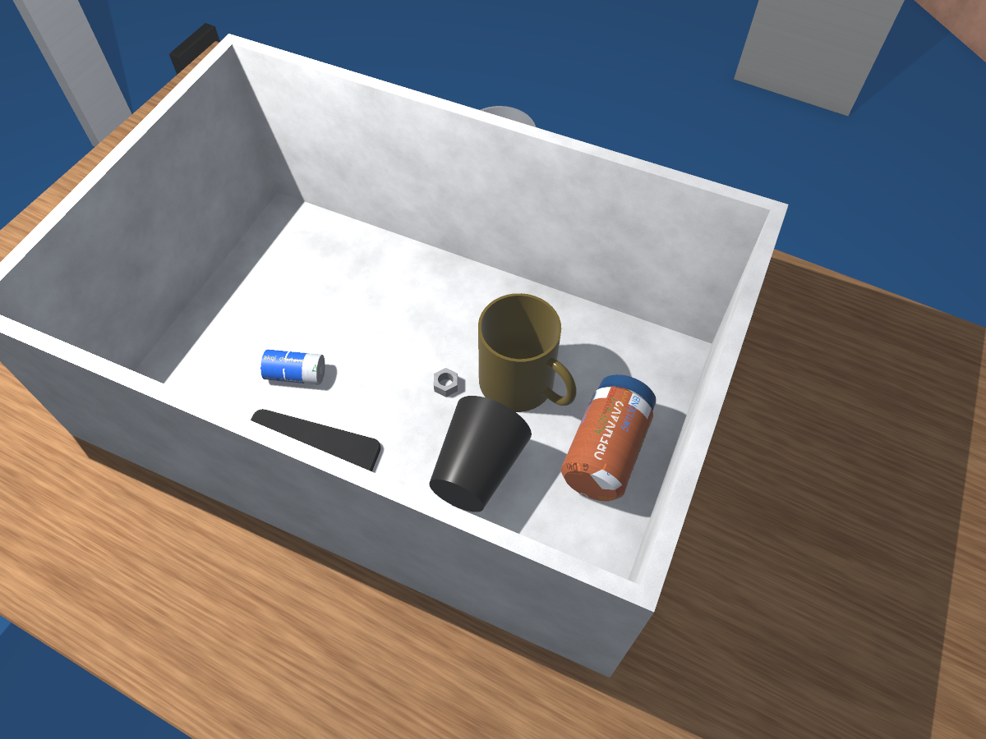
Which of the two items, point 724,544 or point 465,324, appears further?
point 465,324

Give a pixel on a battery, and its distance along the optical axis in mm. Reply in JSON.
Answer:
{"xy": [292, 367], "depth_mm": 840}

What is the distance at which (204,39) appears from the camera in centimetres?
224.9

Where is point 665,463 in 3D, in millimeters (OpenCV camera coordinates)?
(179, 97, 818)

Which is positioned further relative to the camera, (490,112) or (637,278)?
(490,112)

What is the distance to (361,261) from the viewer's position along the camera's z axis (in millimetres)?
957

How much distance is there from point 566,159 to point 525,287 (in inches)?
8.04

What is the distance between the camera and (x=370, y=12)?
277.2 centimetres

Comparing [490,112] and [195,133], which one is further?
[490,112]

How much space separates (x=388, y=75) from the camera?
2595 mm

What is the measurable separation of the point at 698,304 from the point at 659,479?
19.6cm

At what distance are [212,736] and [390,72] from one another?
2.318m

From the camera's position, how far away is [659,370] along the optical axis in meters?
0.878

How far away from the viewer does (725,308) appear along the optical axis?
84.1 centimetres

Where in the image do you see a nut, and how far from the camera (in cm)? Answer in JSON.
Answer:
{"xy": [445, 375], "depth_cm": 86.3}

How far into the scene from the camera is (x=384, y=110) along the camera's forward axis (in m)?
0.817

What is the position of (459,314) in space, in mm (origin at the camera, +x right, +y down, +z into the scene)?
(-39, -63, 916)

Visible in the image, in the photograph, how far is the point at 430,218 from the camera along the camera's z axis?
92.8 centimetres

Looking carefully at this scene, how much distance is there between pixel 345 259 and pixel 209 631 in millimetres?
448
